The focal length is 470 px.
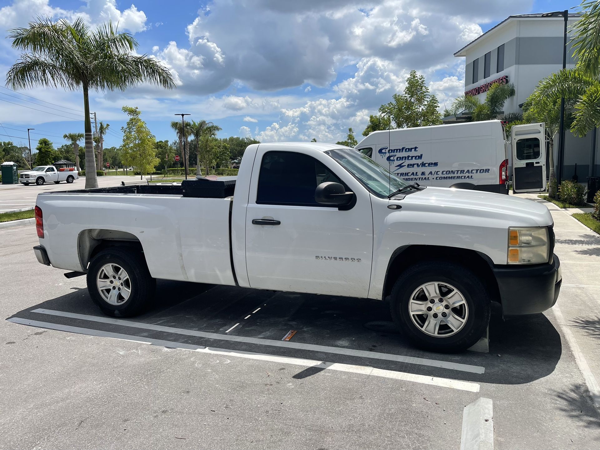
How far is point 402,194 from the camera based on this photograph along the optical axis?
469cm

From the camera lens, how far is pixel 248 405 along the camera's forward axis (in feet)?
11.4

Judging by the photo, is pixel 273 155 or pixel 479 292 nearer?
pixel 479 292

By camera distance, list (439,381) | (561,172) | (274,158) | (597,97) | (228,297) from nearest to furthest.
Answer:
(439,381) → (274,158) → (228,297) → (597,97) → (561,172)

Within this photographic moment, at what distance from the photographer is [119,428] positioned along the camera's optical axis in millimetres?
3189

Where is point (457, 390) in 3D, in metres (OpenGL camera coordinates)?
(1.21, -1.28, -3.60)

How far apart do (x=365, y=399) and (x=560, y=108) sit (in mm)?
19057

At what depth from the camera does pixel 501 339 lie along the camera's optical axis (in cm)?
455

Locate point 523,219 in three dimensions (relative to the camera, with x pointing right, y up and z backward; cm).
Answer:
(188, 5, -394)

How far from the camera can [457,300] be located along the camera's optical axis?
4102 mm

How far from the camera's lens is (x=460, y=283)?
404 centimetres

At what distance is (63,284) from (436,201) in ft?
18.2

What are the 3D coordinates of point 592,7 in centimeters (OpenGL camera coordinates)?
(440, 327, -705)

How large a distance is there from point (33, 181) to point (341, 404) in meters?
44.4

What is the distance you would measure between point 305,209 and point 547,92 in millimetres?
13947

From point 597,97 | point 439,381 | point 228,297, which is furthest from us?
point 597,97

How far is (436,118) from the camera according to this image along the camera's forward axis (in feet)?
82.8

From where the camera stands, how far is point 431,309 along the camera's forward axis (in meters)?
4.18

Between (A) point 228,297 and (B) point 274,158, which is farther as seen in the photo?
(A) point 228,297

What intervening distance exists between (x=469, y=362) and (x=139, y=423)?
8.94 feet

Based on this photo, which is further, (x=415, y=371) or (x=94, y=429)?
(x=415, y=371)

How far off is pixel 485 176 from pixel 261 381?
999 centimetres

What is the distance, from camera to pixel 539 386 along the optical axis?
3646 millimetres
